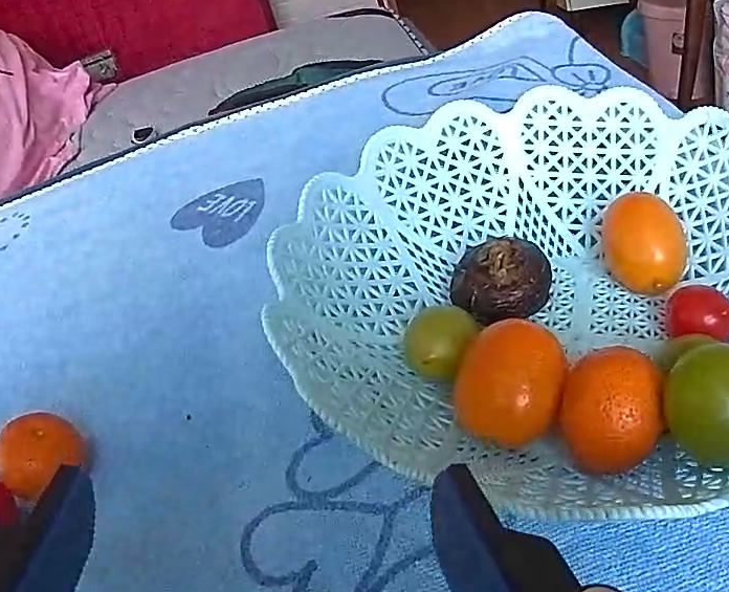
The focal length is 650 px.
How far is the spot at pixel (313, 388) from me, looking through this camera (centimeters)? Roughly 17.6 centimeters.
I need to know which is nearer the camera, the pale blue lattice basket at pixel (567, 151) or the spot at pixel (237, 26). The pale blue lattice basket at pixel (567, 151).
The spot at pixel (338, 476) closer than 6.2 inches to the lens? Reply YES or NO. NO.
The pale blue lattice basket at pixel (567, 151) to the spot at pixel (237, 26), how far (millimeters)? Roughly 2892 millimeters.
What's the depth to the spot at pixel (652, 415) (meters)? Roughly 0.168 meters.
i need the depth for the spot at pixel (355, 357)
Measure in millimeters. Roughly 220 millimeters.
